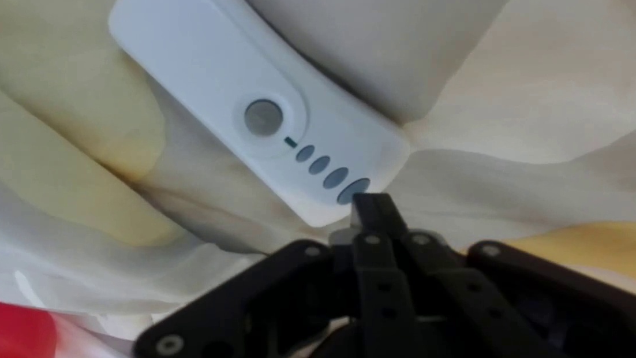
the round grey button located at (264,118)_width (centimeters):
1.5
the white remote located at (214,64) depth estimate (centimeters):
15.8
